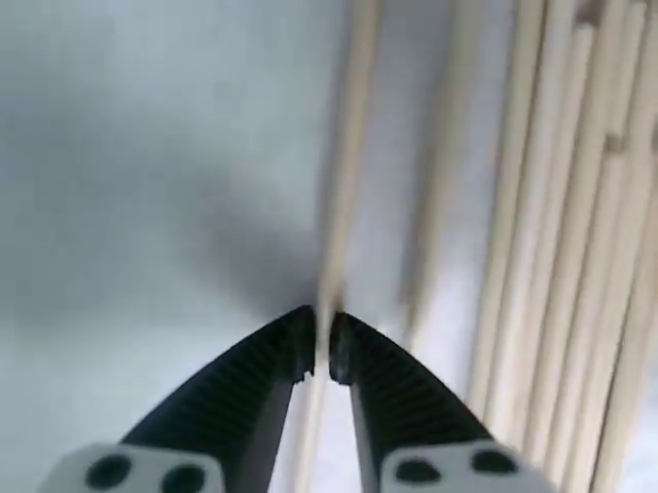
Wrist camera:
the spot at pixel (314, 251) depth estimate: 146 millimeters.
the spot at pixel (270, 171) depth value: 136 millimeters.
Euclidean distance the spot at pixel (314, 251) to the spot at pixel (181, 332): 50 millimeters.
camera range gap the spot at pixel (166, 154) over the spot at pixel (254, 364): 22 millimeters.
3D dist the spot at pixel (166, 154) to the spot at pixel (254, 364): 64 millimeters.
